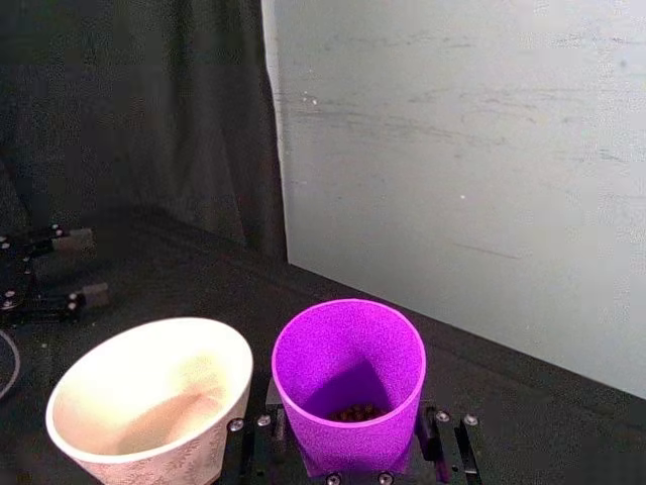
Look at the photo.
(1) camera to the spot at pixel (66, 31) distance pls
In inches, please.
Solution: 27
(2) camera to the spot at pixel (216, 255) distance pls
In inches, please.
Solution: 24
(3) camera to the spot at pixel (363, 68) distance pls
In inches, please.
Solution: 28
(4) camera to the spot at pixel (143, 236) distance pls
In inches, please.
Solution: 27
(5) camera to the spot at pixel (622, 263) distance pls
In inches, please.
Solution: 22
(6) camera to the spot at pixel (281, 243) distance pls
In inches, please.
Solution: 38
